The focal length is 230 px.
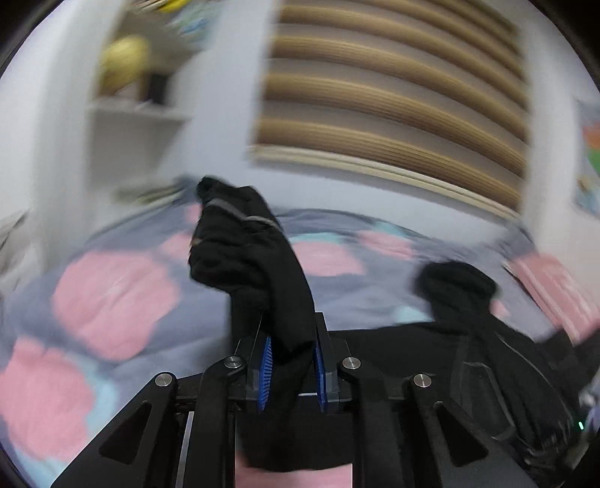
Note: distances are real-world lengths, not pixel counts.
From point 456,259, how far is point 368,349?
29.55 inches

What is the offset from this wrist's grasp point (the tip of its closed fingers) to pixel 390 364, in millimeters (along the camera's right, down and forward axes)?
(150, 137, 185)

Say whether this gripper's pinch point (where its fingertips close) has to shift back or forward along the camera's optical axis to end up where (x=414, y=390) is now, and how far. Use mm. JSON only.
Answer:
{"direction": "back", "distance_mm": 72}

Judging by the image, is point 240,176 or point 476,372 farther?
point 240,176

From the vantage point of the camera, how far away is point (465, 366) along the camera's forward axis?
1.041 ft

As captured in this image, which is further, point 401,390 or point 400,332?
point 400,332

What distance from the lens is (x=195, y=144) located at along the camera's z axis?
937 millimetres

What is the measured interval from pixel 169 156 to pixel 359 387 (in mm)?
1256

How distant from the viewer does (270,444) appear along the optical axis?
180 mm

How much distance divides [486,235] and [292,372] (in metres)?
1.242

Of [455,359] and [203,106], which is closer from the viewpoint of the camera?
[455,359]

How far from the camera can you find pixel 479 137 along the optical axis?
70.2 cm

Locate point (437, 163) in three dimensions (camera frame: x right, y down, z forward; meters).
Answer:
(0.605, -0.395, 0.805)

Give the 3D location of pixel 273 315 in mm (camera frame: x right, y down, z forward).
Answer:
(-10, 26, 99)

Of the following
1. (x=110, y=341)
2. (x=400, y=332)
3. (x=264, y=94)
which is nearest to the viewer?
(x=110, y=341)

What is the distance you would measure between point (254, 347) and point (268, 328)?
1.5 cm

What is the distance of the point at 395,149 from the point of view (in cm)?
81.8

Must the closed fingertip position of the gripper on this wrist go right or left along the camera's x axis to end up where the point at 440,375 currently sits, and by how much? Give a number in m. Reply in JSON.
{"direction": "right", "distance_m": 0.254}

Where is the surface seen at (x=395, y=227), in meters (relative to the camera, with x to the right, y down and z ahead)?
(0.429, -0.121, 0.938)

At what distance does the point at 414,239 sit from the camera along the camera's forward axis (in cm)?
89.1

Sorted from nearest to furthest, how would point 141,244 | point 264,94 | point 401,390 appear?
1. point 401,390
2. point 141,244
3. point 264,94

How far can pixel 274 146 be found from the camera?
890 mm

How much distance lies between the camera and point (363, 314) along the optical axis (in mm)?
458

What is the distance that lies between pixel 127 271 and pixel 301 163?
75.5 centimetres

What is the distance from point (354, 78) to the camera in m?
0.712

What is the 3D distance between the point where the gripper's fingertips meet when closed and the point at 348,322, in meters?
0.332

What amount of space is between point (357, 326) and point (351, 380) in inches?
15.11
